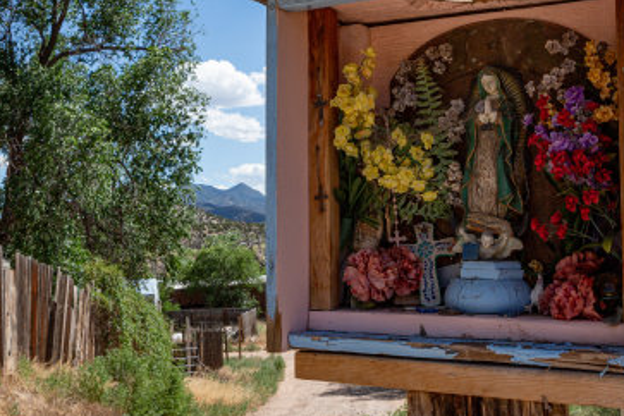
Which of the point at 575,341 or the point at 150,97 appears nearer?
the point at 575,341

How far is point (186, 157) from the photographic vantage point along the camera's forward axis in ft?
59.4

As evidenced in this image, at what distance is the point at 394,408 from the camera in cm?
1252

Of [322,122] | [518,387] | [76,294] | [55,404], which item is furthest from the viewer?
[76,294]

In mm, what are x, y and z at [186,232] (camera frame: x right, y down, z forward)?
(-2936, 578, 18491)

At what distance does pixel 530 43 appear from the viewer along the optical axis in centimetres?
311

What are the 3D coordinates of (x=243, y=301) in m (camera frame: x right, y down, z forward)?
(-2.39, 3.23, 27.59)

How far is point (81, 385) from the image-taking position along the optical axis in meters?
11.0

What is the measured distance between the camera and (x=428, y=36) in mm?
3260

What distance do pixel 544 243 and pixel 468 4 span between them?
0.97 metres

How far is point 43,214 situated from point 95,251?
2187 mm

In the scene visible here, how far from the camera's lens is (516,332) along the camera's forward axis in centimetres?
252

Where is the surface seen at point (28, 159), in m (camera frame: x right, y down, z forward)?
(-5.65, -0.98, 15.62)

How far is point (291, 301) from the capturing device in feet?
9.06

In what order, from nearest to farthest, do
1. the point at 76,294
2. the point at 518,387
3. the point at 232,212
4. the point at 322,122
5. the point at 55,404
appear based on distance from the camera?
the point at 518,387, the point at 322,122, the point at 55,404, the point at 76,294, the point at 232,212

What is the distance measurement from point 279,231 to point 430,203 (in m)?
0.74

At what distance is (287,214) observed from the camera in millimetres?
2759

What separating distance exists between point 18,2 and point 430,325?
1653 centimetres

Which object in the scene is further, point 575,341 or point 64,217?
point 64,217

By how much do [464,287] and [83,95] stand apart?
1542 centimetres

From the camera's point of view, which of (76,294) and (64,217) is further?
(64,217)

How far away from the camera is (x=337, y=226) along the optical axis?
2.99 m

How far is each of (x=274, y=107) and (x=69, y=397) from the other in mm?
9231
